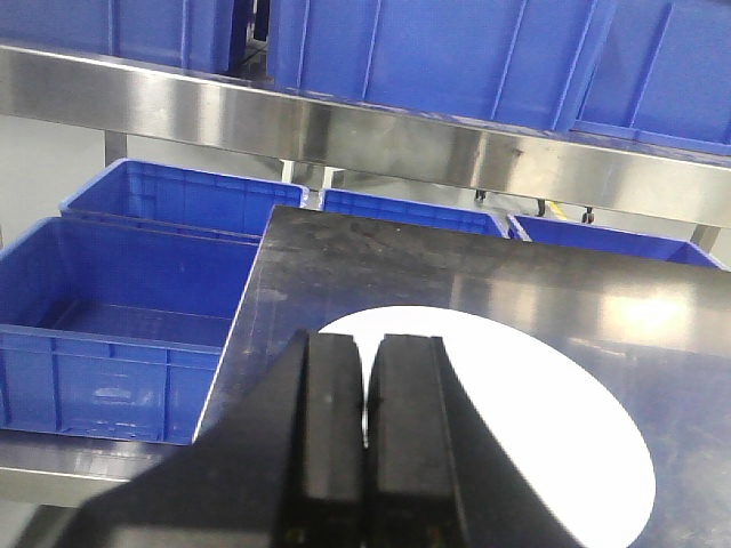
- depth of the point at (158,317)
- About 101.5 centimeters
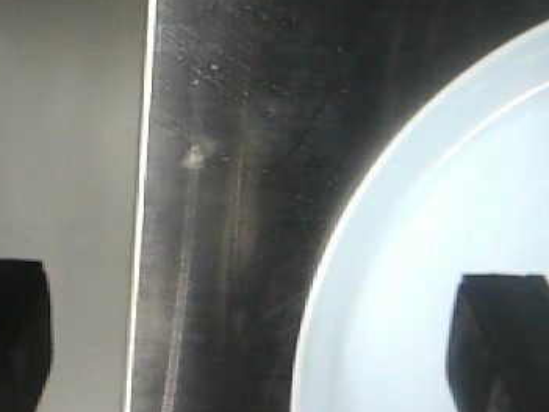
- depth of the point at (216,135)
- About 19.2 centimeters
